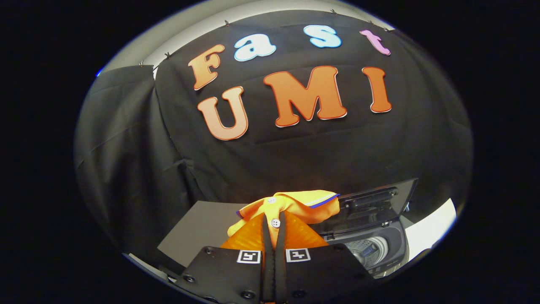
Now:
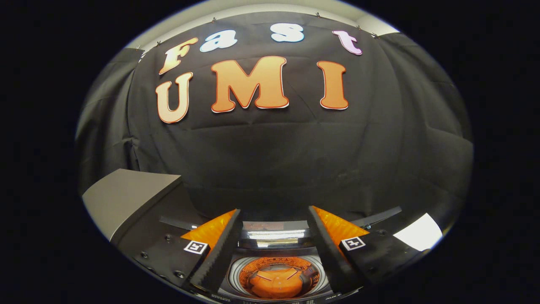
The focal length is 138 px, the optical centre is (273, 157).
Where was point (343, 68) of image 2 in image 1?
[383, 72]
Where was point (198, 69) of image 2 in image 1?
[245, 82]
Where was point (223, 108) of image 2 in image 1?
[288, 122]
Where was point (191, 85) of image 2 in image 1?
[244, 100]
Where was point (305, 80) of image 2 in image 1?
[355, 89]
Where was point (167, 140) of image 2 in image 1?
[225, 155]
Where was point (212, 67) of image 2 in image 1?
[265, 80]
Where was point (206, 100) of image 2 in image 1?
[264, 115]
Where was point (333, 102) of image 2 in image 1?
[380, 106]
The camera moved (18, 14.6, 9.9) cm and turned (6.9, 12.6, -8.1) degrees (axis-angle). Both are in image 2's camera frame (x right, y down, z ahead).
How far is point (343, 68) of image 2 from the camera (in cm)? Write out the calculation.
Same point in image 1: (383, 72)
Lens distortion: too large to triangulate
Estimated depth: about 51.8 cm
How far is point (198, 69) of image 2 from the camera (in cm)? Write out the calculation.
Same point in image 1: (245, 82)
Lens distortion: too large to triangulate
Estimated depth: about 51.3 cm
